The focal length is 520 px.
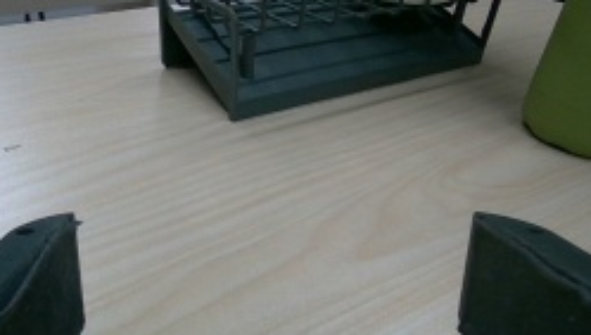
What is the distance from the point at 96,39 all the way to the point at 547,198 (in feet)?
1.078

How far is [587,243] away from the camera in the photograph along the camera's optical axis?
0.782ft

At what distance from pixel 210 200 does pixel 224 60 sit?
0.110 m

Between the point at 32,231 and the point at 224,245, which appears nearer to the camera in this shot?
the point at 32,231

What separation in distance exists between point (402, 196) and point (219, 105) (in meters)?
0.126

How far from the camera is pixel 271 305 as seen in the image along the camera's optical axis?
0.181 meters

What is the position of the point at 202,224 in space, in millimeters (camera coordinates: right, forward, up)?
(-40, 215, -24)

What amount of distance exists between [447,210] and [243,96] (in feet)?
0.418

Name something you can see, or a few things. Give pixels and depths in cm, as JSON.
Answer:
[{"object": "basket", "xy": [321, 36], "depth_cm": 36.0}]

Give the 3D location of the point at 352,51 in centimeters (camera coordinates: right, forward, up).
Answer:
(3.7, 36.3, 7.8)

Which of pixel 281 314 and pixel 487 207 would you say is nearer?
pixel 281 314

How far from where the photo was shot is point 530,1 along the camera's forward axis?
2.133 ft

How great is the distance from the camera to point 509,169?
0.943ft

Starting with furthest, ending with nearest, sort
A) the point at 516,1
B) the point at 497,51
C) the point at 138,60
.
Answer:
the point at 516,1 > the point at 497,51 > the point at 138,60

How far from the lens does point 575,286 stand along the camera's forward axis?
7.7cm

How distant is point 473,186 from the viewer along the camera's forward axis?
0.881ft

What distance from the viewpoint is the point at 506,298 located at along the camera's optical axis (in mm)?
91

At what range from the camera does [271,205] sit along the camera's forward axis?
233 millimetres
